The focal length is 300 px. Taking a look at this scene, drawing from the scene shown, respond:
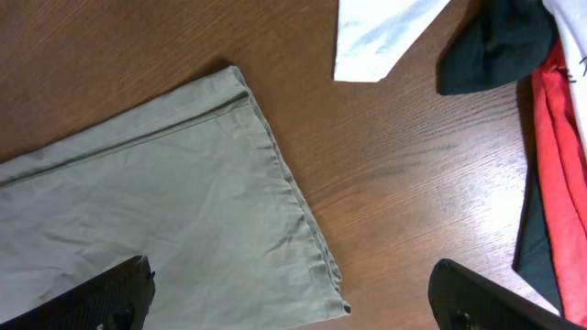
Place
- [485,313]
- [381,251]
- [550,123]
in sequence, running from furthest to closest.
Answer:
[381,251], [550,123], [485,313]

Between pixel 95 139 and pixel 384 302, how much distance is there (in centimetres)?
36.3

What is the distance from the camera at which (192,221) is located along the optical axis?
1.082 feet

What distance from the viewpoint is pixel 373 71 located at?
25.6 centimetres

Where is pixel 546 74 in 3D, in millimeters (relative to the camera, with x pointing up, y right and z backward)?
(70, 199, -229)

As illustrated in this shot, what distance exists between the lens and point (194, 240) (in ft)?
1.111

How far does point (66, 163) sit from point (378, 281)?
370 millimetres

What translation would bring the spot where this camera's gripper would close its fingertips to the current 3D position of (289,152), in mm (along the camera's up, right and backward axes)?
(46, -1, -196)

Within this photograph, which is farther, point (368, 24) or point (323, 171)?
point (323, 171)

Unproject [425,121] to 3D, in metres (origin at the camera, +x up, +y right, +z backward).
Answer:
(0.038, 0.120, -0.266)

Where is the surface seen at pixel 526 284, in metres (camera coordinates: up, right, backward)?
(-0.127, 0.248, -0.309)

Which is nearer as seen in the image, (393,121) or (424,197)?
(393,121)

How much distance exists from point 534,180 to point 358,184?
0.521 ft

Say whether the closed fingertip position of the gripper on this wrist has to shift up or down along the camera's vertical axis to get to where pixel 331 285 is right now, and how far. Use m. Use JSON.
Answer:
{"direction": "down", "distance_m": 0.103}

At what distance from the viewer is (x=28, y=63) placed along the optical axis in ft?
0.958

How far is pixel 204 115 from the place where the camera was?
28.8cm

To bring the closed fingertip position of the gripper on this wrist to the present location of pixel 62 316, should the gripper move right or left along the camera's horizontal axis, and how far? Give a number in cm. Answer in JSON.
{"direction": "left", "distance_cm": 4.5}

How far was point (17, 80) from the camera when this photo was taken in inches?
11.79

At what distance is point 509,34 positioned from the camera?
22.2 centimetres

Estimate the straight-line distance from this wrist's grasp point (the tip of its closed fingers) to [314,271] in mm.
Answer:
255

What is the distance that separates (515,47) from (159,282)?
0.433 metres

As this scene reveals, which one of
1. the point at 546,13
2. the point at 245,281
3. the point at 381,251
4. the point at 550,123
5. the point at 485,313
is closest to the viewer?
the point at 485,313

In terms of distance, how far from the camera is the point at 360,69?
0.841ft

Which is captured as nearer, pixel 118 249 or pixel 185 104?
pixel 185 104

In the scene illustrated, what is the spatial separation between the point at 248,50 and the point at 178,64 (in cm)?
6.8

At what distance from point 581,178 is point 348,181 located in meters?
0.198

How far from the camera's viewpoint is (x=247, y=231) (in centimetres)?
32.6
